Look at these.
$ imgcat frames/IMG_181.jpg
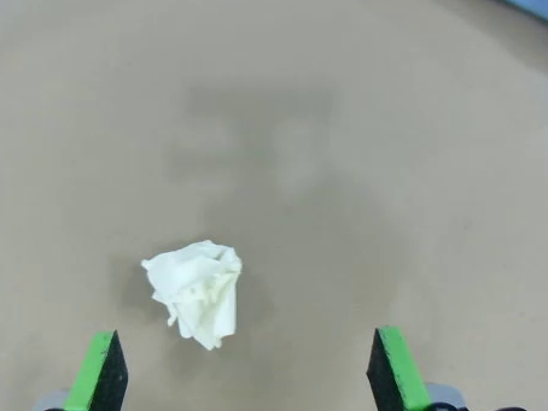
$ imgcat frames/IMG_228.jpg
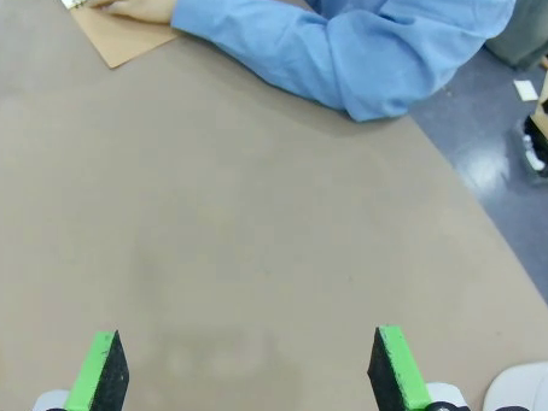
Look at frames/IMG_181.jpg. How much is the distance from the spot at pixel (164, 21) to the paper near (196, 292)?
The distance from the spot at pixel (164, 21) to the paper near (196, 292) is 15.0 centimetres.

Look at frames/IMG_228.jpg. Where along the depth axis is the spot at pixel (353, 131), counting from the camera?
The spot at pixel (353, 131) has a depth from the camera of 52.5 centimetres.

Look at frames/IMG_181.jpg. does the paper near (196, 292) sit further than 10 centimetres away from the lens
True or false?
true

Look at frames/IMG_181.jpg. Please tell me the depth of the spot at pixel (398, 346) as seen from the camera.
The spot at pixel (398, 346) sits 11.8 centimetres from the camera.

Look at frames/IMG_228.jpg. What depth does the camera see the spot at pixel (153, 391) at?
The depth of the spot at pixel (153, 391) is 38.2 centimetres.

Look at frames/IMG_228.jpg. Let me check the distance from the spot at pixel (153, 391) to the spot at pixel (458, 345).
Measured in 3D, the distance from the spot at pixel (153, 391) to the spot at pixel (458, 345) is 33.1 centimetres.

